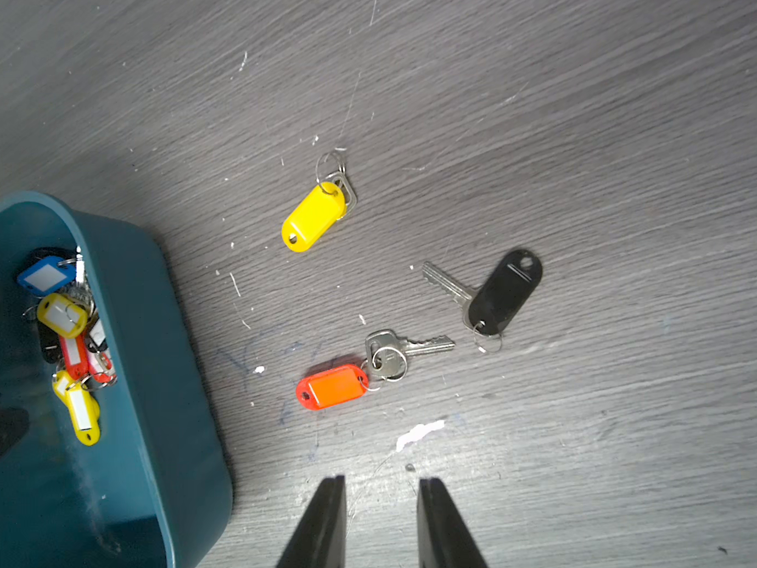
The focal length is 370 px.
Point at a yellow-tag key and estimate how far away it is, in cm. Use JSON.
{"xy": [328, 202], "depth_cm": 22.3}
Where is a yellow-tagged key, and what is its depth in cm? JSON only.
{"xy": [76, 397], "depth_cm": 28.4}
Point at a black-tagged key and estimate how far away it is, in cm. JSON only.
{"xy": [500, 296], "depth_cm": 20.3}
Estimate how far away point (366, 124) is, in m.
0.223
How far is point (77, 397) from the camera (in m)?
0.285
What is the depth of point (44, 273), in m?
0.272
